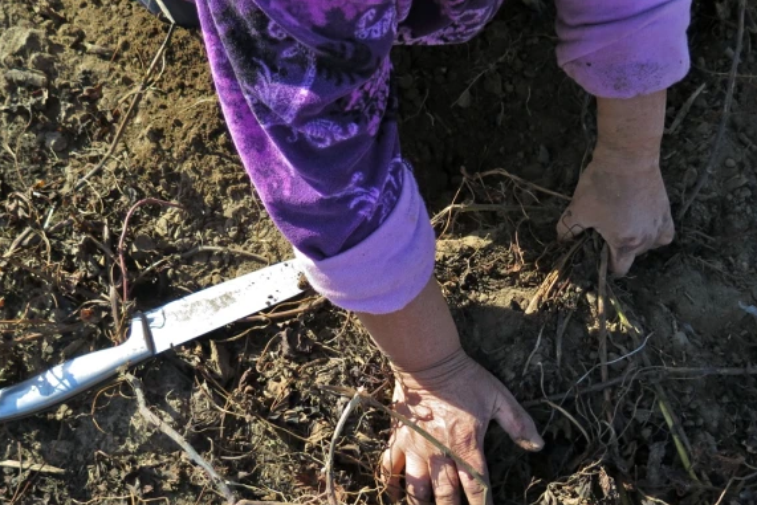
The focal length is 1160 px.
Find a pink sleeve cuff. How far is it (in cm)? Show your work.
Position in the image: (381, 260)
Edges: (332, 301), (428, 220)
Span in the image = sqrt((428 - 332)**2 + (301 - 220)**2) = 126 px
Actual span ~ 9.6 cm
Depth = focal length * actual span / span in the image = 1160 * 9.6 / 126 = 88.4 cm
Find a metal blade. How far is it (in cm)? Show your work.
Position in the image: (222, 305)
Edges: (150, 333), (298, 273)
Span in the image = sqrt((298 - 150)**2 + (333 - 273)**2) = 160 px
Actual span ~ 15.4 cm
Depth = focal length * actual span / span in the image = 1160 * 15.4 / 160 = 111.7 cm
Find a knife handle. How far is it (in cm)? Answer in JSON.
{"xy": [69, 378], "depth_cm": 110.5}
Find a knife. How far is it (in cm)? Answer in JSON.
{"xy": [149, 338], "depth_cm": 110.9}
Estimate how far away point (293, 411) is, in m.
1.090
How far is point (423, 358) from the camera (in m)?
1.019
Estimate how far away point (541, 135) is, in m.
1.158
